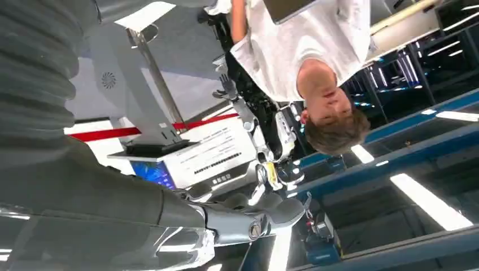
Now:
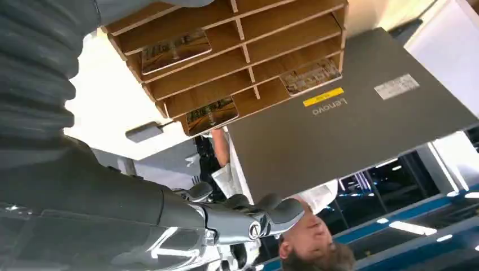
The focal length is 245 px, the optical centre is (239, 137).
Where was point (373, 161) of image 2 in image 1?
out of view
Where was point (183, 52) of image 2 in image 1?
out of view
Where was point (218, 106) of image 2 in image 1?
out of view
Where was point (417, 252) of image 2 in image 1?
[466, 139]
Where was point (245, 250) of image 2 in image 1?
[280, 144]
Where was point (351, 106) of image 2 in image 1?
out of view
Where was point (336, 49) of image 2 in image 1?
out of view
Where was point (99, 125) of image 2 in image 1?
out of view
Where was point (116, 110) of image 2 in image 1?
out of view
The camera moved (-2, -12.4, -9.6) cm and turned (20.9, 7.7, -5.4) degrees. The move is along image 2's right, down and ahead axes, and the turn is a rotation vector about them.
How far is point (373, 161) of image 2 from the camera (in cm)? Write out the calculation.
In image 1: out of view, so can't triangulate
Depth ≈ 35.8 cm
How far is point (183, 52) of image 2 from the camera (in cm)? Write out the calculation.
In image 1: out of view, so can't triangulate
Depth ≈ 18.5 cm
